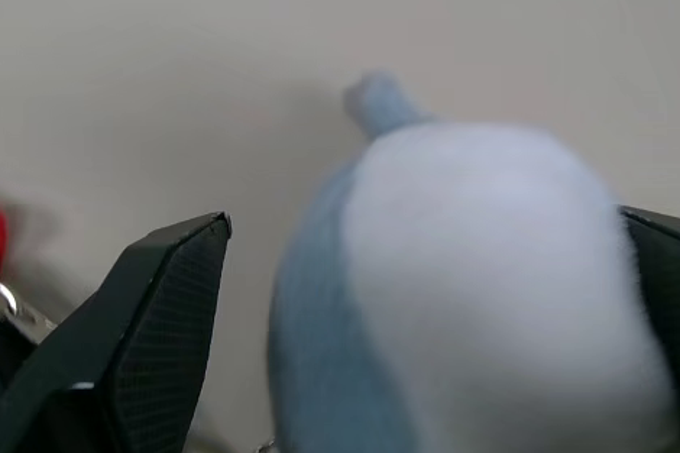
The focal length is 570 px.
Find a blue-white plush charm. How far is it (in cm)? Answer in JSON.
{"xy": [466, 361], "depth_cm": 7.4}
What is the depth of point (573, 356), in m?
0.073
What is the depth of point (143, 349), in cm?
6.6
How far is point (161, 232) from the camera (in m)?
0.088
